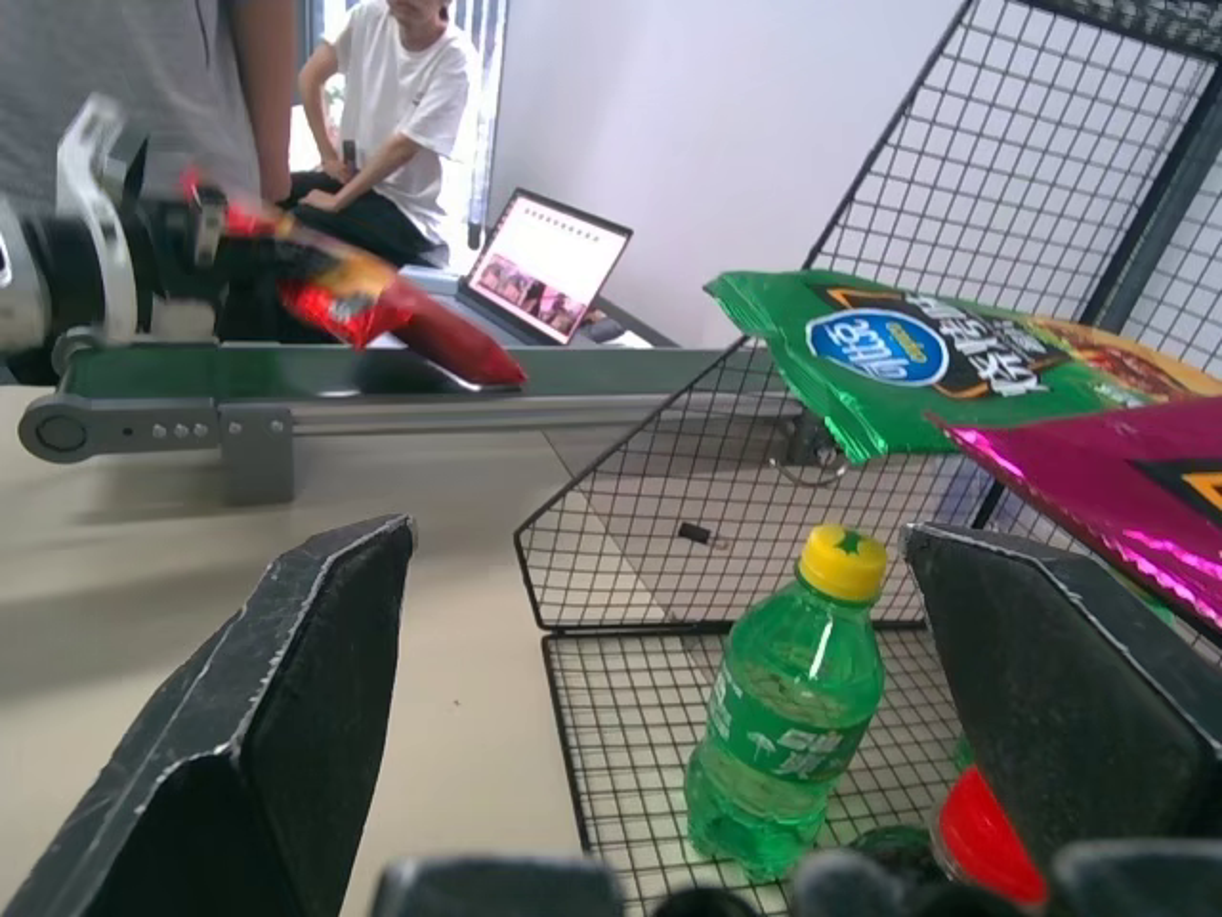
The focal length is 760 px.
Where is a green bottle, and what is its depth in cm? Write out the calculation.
Position in the image: (795, 696)
Opposite edges: (723, 668), (863, 733)
Size in pixels = sqrt((863 - 723)**2 + (733 - 668)**2) = 154 px
Real size ~ 5.8 cm
Depth = focal length * real size / size in pixels = 760 * 5.8 / 154 = 28.6 cm
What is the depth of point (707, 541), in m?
0.530
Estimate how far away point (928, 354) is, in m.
0.274
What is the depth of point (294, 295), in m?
0.425
